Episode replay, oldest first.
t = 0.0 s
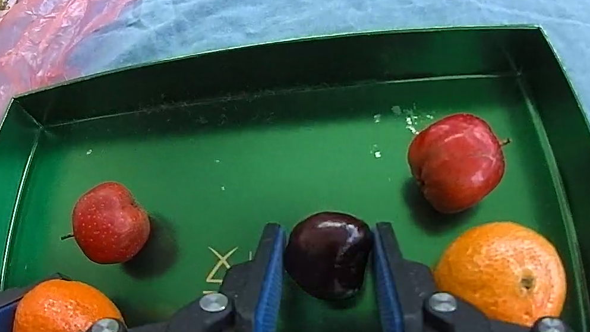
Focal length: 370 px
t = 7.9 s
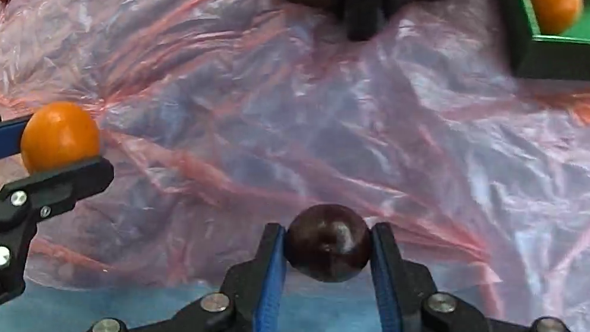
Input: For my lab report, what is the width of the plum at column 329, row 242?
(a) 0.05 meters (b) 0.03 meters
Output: (b) 0.03 meters
